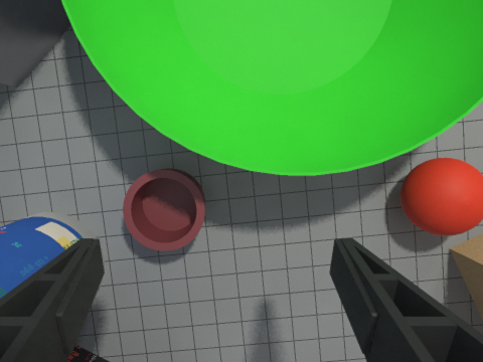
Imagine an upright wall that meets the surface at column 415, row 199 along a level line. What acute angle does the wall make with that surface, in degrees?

23

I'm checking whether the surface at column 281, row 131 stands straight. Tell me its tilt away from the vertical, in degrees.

38

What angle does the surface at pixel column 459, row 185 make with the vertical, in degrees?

65

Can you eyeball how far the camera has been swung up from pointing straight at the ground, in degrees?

6

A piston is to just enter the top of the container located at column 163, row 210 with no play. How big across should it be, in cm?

3.6

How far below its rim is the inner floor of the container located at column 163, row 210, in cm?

2.4

